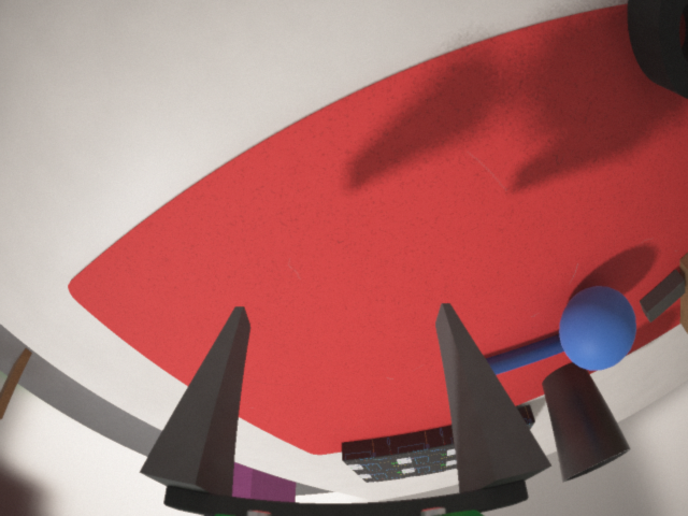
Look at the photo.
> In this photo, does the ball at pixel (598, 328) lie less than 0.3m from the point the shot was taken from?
Yes
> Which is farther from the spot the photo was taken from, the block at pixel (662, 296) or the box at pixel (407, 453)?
box
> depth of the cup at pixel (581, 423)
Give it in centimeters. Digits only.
20.2
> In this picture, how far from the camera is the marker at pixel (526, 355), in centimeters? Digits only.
20.8
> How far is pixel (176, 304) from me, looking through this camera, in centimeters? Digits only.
17.6
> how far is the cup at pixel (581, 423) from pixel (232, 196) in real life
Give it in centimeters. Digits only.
29.4
